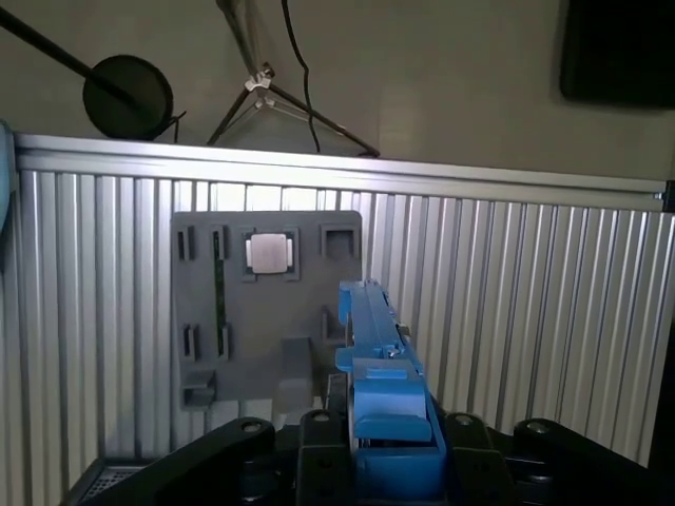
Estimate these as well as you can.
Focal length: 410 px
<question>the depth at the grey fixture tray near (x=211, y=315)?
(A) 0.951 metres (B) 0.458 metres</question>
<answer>(B) 0.458 metres</answer>
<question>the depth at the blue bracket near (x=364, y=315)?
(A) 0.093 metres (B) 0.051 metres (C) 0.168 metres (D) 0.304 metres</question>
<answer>(C) 0.168 metres</answer>
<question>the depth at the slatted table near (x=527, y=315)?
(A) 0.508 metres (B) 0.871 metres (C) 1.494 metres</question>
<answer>(A) 0.508 metres</answer>
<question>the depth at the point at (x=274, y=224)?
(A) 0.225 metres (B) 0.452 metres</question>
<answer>(B) 0.452 metres</answer>
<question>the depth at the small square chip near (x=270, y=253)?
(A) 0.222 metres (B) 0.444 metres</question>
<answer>(B) 0.444 metres</answer>
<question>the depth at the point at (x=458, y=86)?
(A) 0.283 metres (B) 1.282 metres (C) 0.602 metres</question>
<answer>(B) 1.282 metres</answer>
